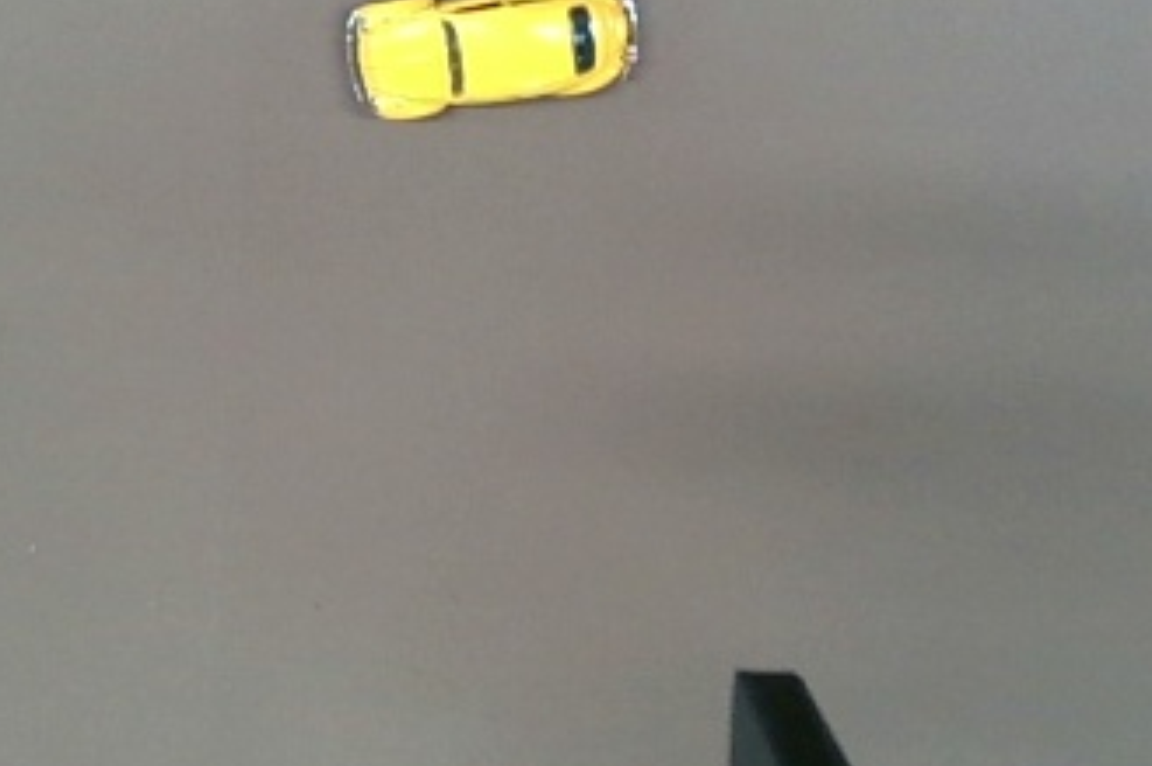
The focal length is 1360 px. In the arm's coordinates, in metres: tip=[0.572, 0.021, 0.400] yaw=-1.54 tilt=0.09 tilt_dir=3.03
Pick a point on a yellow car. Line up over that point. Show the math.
Yellow car: at (554, 36)
Going straight down, the gripper lands at: (412, 150)
Error right in the picture ≈ 0.056 m
Error up in the picture ≈ 0.049 m
Picture right, in the arm's axes = (cos(yaw), sin(yaw)) = (cos(-1.54), sin(-1.54)) = (0.031, -1.000)
Picture up, in the arm's axes = (-sin(yaw), cos(yaw)) = (1.000, 0.031)
Move = error right * picture right + error up * picture up = 0.056 * (0.031, -1.000) + 0.049 * (1.000, 0.031) = (0.051, -0.054) m
New position = tip + move = (0.572, 0.021) + (0.051, -0.054) = (0.623, -0.033) m
Length of the move = sqrt(0.051^2 + (-0.054)^2) = 0.074 m
Already lined up (within 0.02 m)? 0.074 >= 0.02, so no
